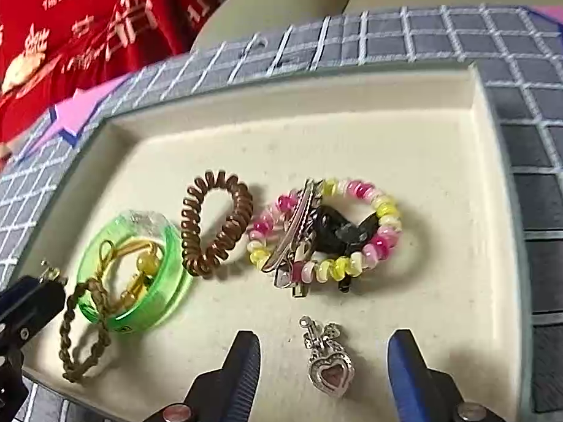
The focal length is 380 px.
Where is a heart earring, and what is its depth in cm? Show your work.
Location: (330, 372)
Opposite edges: (309, 359), (345, 352)
Span in the image = sqrt((345 - 309)^2 + (359 - 352)^2) = 37 px
Physical span ≈ 1.5 cm
Distance = focal length * physical span / span in the image = 380 * 1.5 / 37 = 15.4 cm
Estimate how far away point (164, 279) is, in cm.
18.5
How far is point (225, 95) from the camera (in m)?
0.236
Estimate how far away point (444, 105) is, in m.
0.211
